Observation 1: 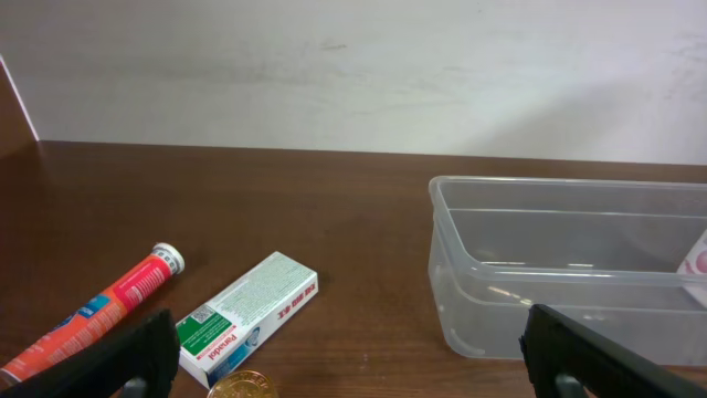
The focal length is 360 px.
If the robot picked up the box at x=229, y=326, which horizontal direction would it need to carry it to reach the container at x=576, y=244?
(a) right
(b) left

a

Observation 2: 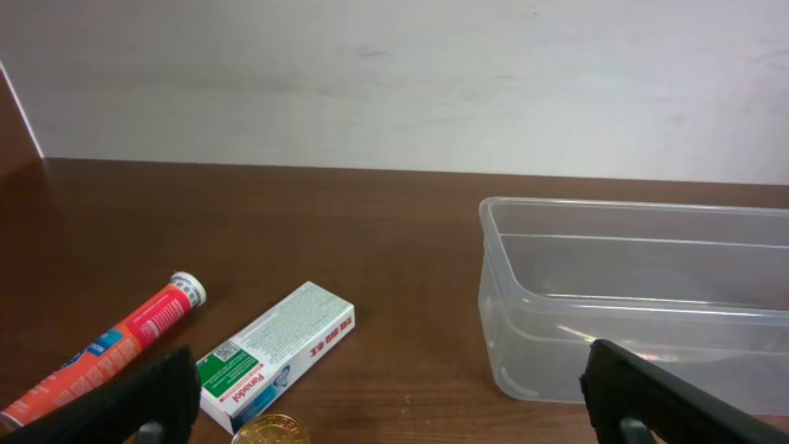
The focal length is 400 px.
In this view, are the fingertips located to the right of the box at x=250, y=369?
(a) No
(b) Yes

b

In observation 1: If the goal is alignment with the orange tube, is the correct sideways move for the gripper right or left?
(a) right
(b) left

b

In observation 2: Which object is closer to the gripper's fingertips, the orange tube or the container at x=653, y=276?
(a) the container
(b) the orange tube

b

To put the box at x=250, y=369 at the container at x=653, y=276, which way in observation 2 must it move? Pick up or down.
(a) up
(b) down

a

